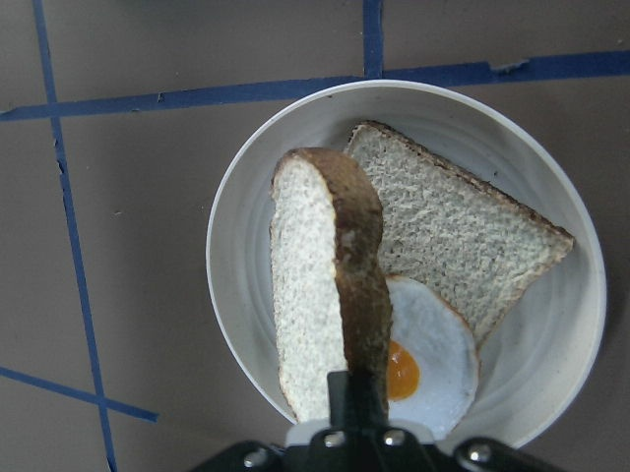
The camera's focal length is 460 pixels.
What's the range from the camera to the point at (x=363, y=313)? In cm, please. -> ~14.4 cm
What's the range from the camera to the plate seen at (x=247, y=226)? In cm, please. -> ~26.4 cm
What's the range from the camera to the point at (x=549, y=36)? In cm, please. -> ~19.2 cm
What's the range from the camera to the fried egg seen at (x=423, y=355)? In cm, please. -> ~21.5 cm
